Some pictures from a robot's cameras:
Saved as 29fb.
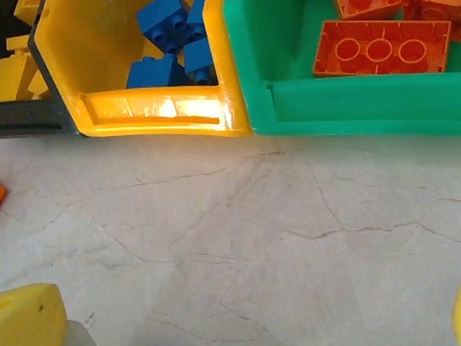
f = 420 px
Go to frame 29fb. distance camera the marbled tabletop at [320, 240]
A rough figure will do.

It's about 219 mm away.

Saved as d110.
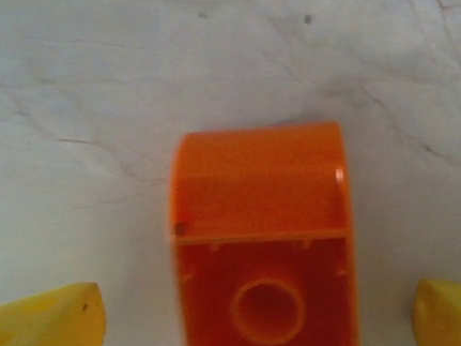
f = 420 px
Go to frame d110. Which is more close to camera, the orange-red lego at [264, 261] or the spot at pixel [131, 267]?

I'd say the orange-red lego at [264, 261].

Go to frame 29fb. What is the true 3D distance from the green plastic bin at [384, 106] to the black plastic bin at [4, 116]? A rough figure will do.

Estimated: 263 mm.

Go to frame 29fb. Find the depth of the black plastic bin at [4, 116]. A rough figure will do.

Estimated at 307 mm.

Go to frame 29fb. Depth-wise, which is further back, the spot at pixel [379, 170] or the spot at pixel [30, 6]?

The spot at pixel [30, 6] sits farther back.

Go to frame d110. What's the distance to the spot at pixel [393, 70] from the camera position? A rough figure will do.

Estimated at 84 mm.

